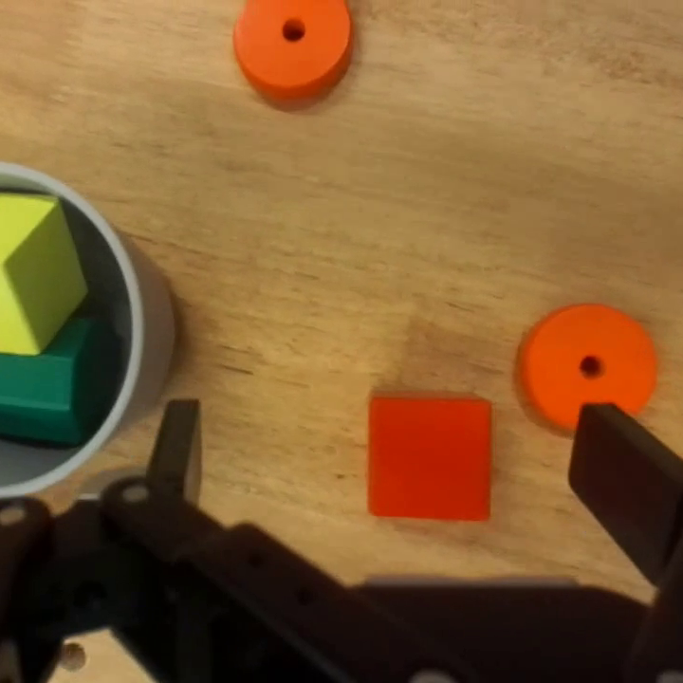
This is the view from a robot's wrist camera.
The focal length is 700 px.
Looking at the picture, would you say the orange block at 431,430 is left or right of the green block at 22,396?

right

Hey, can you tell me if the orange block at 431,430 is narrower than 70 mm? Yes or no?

yes

